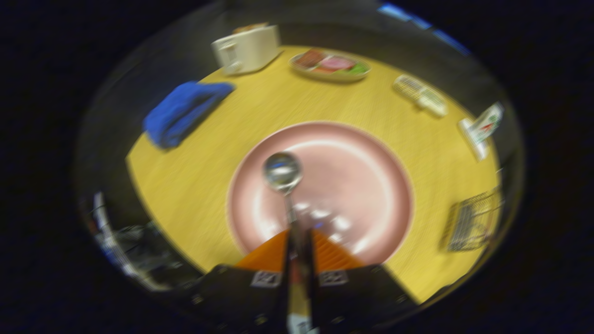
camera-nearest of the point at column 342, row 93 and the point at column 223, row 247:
The point at column 223, row 247.
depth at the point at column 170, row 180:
8 in.
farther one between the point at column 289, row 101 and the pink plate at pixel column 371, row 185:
The point at column 289, row 101.
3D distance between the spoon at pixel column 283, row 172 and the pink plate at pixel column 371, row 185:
4 in.
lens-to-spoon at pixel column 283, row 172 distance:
7 in.
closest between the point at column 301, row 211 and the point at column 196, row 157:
The point at column 301, row 211.
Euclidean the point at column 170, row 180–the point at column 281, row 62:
18 in.
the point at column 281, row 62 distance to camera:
13 in.
